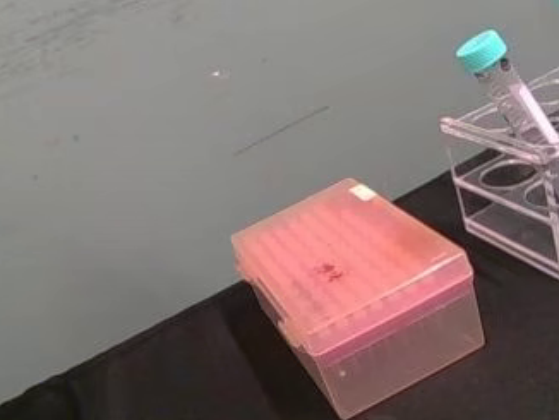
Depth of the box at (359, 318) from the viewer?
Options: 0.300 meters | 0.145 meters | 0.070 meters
0.300 meters
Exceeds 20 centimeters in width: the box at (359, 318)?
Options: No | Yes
No
